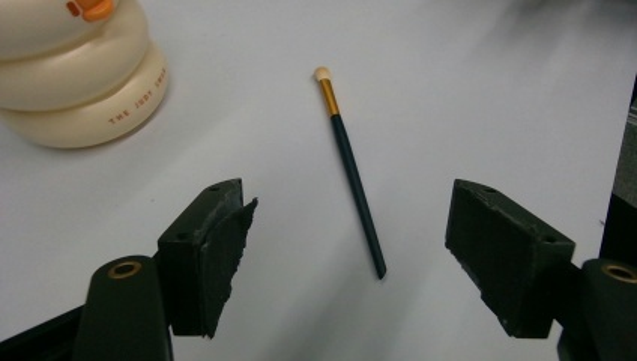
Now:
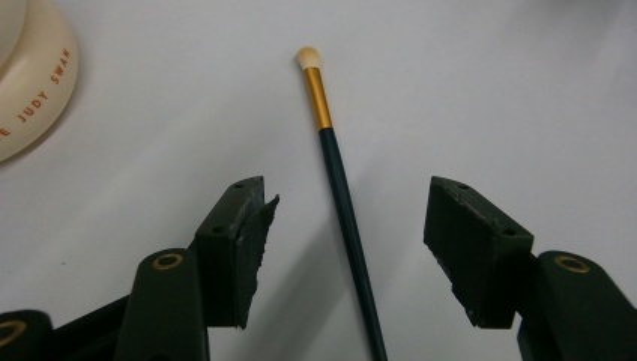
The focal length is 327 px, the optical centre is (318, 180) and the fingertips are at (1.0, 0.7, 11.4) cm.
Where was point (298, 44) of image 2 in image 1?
[314, 65]
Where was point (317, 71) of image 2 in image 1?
[329, 81]
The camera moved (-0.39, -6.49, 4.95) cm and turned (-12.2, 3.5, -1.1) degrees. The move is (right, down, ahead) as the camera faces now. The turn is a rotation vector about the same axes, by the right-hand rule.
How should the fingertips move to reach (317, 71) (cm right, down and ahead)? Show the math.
In image 1: (329, 81)
Lens distortion: small
Without the rotation = (329, 81) rotated by (12.2, -3.5, 1.1) degrees = (312, -1)
Parallax in y = -1 − 71 = -72 px
Pixels from centre = -1 − 180 = -181 px
Depth = (focal length × move down − pixels from centre × move ahead) ÷ parallax = (327 × (-6.49) − (-181) × 4.95) ÷ (-72) = (-2122.23 − (-895.95)) ÷ (-72) = -1226.28 ÷ (-72) = 17.0 cm
Right of the camera = (x − centre x) × depth ÷ focal length = (317 − 318) × 17.0 ÷ 327 = -0.1 cm
Down from the camera = (y − centre y) × depth ÷ focal length = (71 − 180) × 17.0 ÷ 327 = -5.7 cm
Offset = (right, down, depth) − fingertips = (-0.1, -5.7, 17.0) − (1.0, 0.7, 11.4) = (-1.1, -6.4, 5.6) cm
Between the fingers? no
